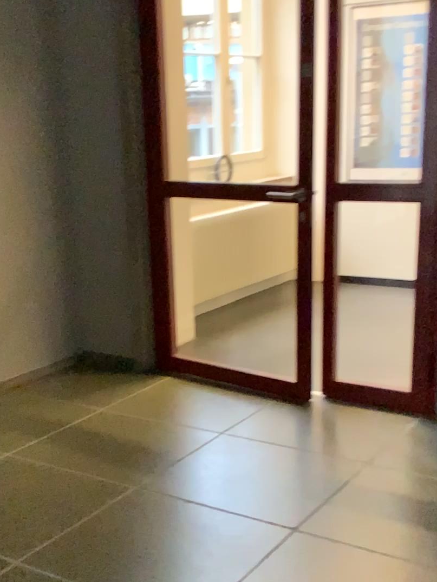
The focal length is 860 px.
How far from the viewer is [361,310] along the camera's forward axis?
4.72m

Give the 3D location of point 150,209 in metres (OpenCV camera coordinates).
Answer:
(-0.38, -0.45, 4.79)

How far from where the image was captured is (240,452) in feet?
12.3

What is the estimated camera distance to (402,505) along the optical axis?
320cm

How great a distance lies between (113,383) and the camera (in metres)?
4.73

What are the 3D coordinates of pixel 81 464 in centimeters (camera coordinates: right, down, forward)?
(-59, 75, 365)

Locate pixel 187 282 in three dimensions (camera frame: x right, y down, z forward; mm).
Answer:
(-183, -49, 4984)

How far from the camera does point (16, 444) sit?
3883mm

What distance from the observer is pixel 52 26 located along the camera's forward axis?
4.75m

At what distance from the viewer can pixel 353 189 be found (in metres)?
4.18

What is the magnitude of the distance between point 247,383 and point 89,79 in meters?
1.89

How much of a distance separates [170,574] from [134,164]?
2.59 meters

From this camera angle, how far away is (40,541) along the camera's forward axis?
2982 millimetres

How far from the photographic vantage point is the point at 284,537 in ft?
9.77
